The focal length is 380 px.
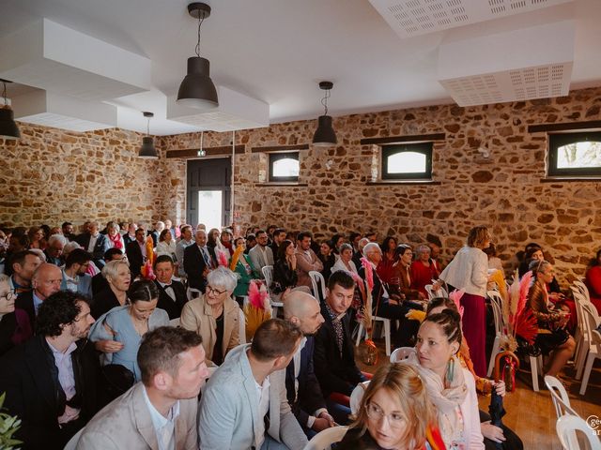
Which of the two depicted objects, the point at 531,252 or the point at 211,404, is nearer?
the point at 211,404

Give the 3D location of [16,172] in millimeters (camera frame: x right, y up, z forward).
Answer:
(-5332, 996, 7168)

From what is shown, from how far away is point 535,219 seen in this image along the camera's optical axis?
551 centimetres

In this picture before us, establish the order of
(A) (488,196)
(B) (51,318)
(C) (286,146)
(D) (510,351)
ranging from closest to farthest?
(B) (51,318) → (D) (510,351) → (A) (488,196) → (C) (286,146)

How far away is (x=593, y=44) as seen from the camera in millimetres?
3871

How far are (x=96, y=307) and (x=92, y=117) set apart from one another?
4.50m

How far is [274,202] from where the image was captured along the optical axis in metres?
8.11

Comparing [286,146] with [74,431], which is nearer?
[74,431]

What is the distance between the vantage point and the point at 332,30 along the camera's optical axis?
3.63m

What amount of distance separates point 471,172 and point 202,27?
444cm

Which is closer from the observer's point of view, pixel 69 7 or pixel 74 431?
pixel 74 431

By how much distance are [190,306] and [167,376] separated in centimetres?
129

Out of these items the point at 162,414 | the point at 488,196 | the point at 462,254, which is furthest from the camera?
the point at 488,196

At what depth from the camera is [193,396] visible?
143 cm

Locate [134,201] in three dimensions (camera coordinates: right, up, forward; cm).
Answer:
(-411, 59, 948)

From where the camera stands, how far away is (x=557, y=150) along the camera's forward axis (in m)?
5.46

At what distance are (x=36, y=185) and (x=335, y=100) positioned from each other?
603 centimetres

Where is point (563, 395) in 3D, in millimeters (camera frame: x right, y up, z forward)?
(1328, -860, 1926)

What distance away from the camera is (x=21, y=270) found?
3014mm

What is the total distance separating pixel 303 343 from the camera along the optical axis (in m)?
2.17

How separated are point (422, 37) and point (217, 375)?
11.7ft

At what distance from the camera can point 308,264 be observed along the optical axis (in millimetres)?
5285

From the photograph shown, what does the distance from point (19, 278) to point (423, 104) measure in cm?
583
